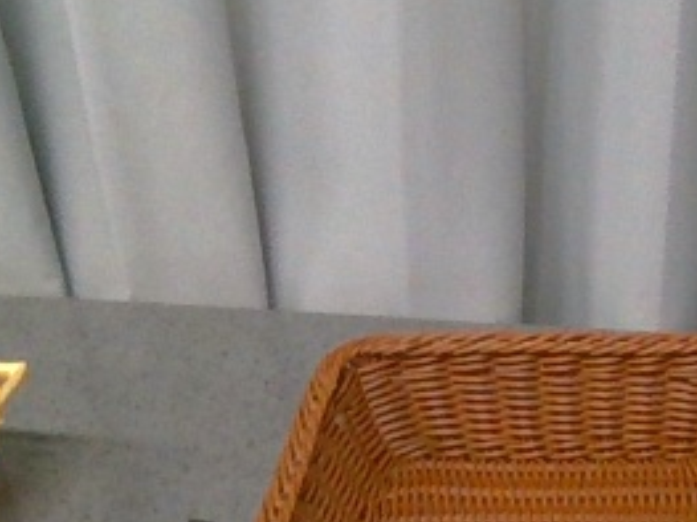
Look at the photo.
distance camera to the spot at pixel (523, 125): 633 mm
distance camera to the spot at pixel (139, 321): 744 mm
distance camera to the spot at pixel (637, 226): 635 mm
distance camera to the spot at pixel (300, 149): 681 mm
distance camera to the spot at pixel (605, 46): 596 mm
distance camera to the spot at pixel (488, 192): 648 mm
